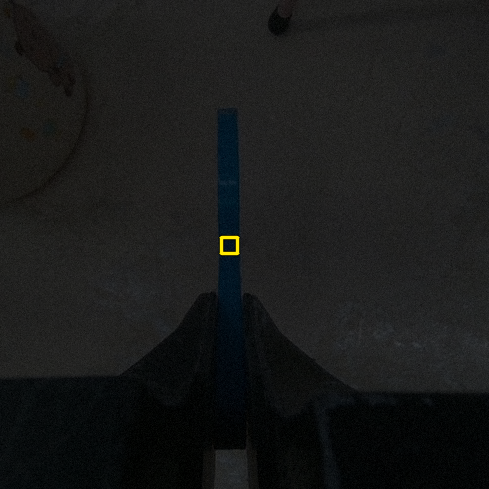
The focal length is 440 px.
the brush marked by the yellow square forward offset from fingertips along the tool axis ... 2 centimeters
